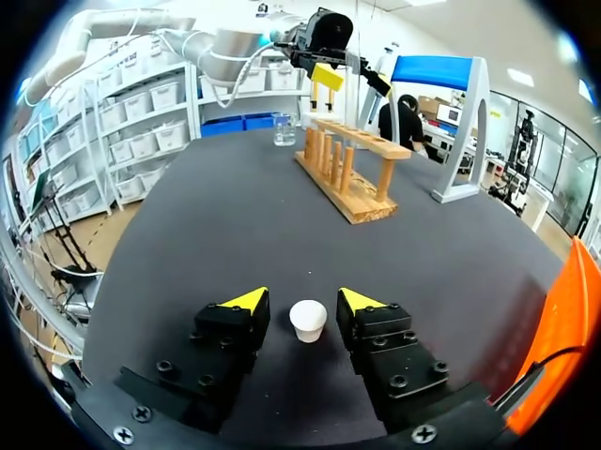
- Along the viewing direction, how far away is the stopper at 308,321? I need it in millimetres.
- ~100 millimetres
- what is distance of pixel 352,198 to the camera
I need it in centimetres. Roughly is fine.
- ~24 centimetres
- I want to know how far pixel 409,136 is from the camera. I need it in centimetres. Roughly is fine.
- ~136 centimetres
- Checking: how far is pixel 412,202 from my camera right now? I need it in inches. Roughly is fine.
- ~10 inches
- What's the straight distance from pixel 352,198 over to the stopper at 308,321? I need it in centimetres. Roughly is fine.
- ~17 centimetres
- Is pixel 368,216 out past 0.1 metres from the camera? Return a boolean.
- true
